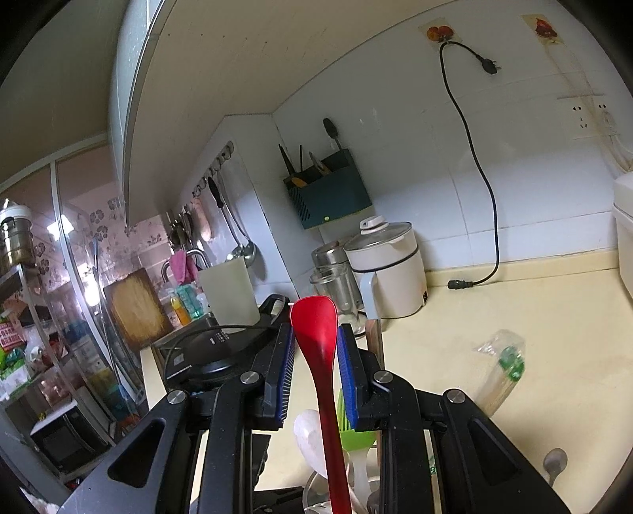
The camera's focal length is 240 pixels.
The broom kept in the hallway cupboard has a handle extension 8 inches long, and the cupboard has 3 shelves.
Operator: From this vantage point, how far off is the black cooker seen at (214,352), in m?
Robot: 0.477 m
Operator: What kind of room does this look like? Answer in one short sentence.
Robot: It looks like a kitchen.
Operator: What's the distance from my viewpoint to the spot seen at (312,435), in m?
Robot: 0.141 m
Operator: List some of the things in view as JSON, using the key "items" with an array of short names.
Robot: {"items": ["red utensil", "white electric pot", "black power cord", "wall-mounted utensil holder", "hanging ladle", "cutting board", "wall socket", "metal spoon"]}
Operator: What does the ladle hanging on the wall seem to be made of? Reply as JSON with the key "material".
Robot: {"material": "metal"}
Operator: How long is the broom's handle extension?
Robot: 8 inches
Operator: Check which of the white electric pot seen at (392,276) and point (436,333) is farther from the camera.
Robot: the white electric pot seen at (392,276)
